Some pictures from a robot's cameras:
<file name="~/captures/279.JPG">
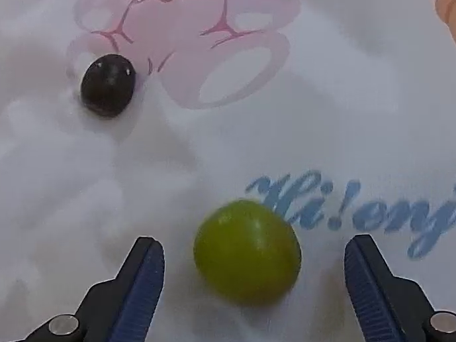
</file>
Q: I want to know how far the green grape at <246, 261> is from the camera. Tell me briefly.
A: About 11.1 cm.
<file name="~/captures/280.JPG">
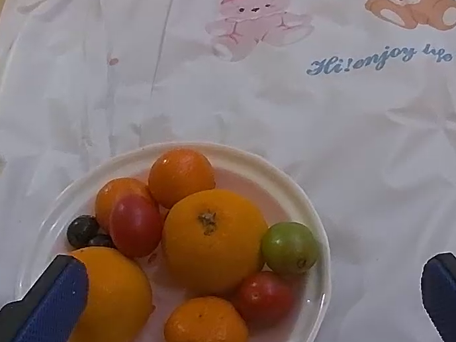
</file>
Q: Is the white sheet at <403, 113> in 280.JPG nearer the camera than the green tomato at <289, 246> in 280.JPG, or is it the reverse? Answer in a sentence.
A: The green tomato is the nearer one.
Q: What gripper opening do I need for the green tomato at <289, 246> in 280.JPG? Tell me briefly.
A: The green tomato at <289, 246> in 280.JPG: about 3.3 cm.
